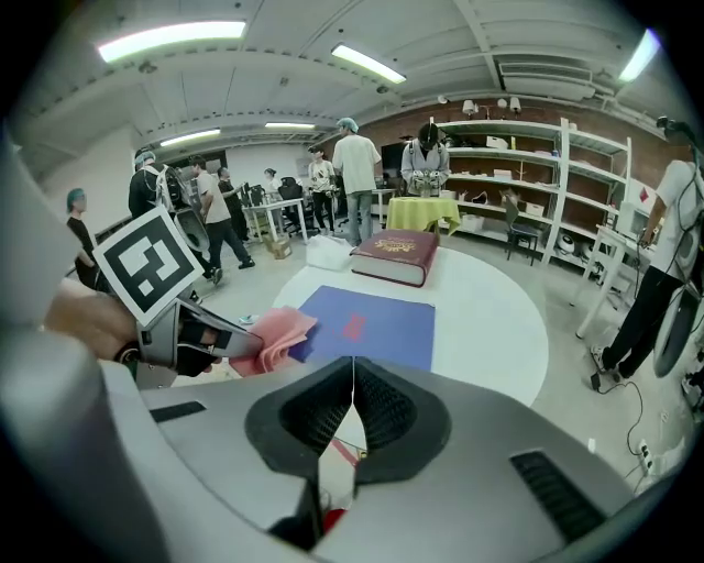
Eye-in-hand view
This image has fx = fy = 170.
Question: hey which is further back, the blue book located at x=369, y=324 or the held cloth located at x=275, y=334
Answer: Of the blue book located at x=369, y=324 and the held cloth located at x=275, y=334, the more remote from the camera is the blue book.

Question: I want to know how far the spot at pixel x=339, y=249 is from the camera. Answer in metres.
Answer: The depth of the spot at pixel x=339, y=249 is 0.391 metres.

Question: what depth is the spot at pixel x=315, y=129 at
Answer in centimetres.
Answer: Relative to the camera, the spot at pixel x=315, y=129 sits at a depth of 383.4 centimetres.

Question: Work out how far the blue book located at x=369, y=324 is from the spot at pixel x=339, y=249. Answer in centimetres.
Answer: In the real scene, the blue book located at x=369, y=324 and the spot at pixel x=339, y=249 are separated by 21.5 centimetres, point to point.

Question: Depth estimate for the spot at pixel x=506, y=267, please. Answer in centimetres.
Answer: The spot at pixel x=506, y=267 lies at roughly 152.2 centimetres from the camera.

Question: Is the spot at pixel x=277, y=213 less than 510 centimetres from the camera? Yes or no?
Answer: Yes.

